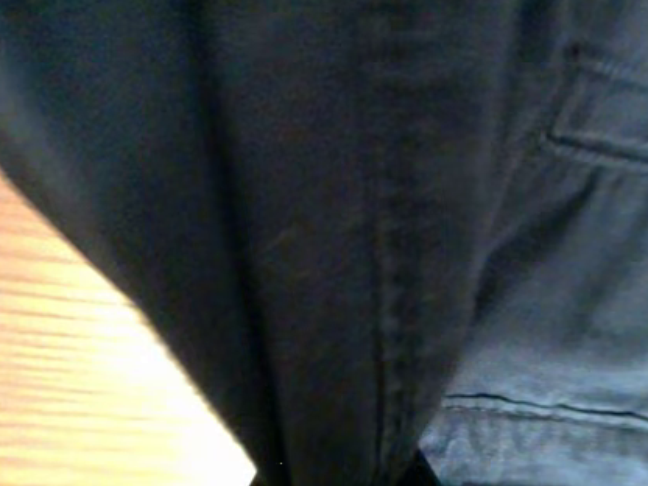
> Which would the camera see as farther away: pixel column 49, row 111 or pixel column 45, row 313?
pixel column 45, row 313
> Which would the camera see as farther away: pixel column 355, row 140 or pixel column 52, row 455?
pixel column 52, row 455
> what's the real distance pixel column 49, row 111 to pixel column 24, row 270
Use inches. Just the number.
1.8
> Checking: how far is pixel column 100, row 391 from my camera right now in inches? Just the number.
5.3
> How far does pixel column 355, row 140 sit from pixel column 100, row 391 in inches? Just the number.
3.6
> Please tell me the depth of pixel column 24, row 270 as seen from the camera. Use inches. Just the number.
4.8
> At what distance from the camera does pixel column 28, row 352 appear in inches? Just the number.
5.1
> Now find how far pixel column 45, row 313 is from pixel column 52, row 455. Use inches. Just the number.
1.7
